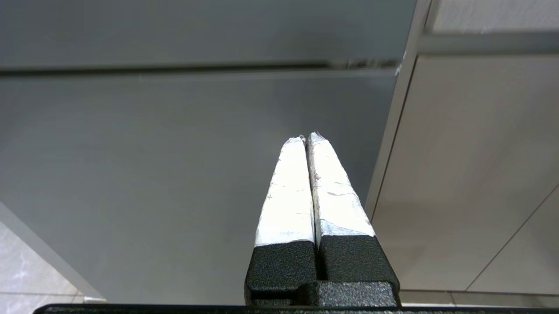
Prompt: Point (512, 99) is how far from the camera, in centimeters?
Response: 41.2cm

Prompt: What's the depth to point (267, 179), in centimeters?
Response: 40.7cm

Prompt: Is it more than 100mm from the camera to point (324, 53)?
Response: yes

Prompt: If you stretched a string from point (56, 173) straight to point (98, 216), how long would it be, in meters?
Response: 0.104m

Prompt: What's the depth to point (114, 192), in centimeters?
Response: 42.7cm

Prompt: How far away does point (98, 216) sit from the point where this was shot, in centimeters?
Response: 46.9cm

